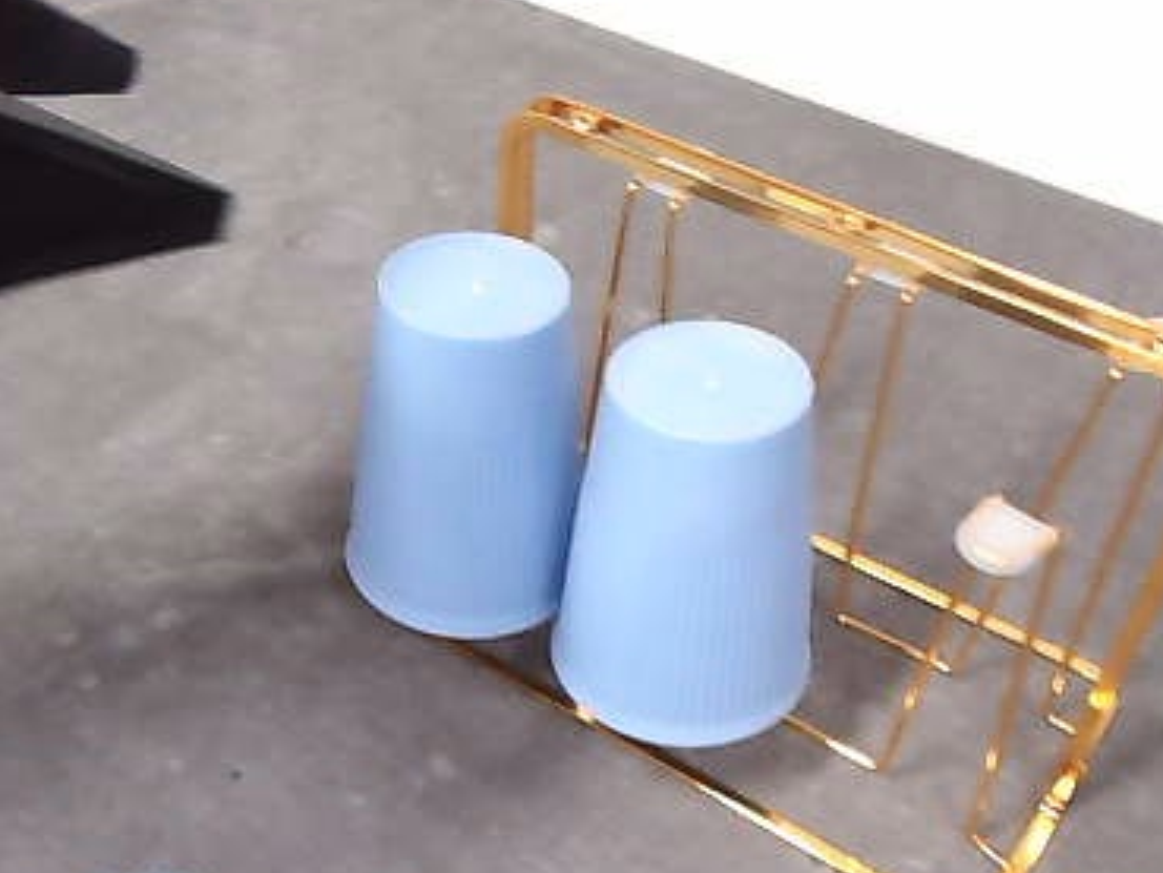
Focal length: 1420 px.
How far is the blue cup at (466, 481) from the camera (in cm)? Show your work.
Actual size ≈ 12.6 cm
Edge pixels: (448, 633), (496, 233)
Size in the image = √((496 − 448)² + (633 − 233)²) = 403 px
Distance from the camera = focal length × actual size ÷ size in the image = 1420 × 12.6 ÷ 403 = 44.4 cm
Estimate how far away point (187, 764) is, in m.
0.475
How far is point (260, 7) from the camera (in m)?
0.862
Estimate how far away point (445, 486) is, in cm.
42.5
